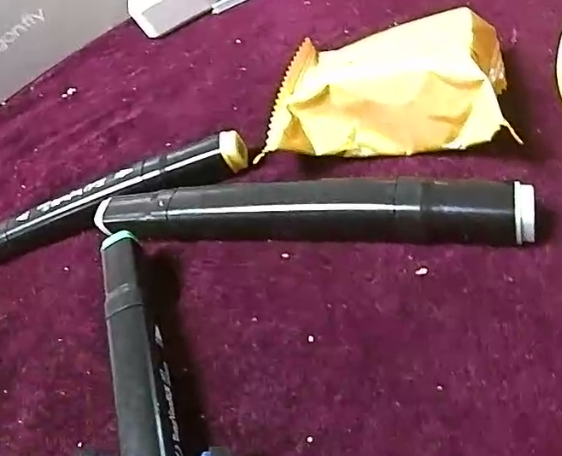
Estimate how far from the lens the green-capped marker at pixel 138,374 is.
128 mm
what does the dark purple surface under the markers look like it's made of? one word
Fabric
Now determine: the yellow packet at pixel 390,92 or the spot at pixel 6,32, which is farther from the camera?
The spot at pixel 6,32
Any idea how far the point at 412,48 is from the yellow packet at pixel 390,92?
17 mm
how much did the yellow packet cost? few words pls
Can't tell from the photo
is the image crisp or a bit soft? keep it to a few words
A bit soft and grainy
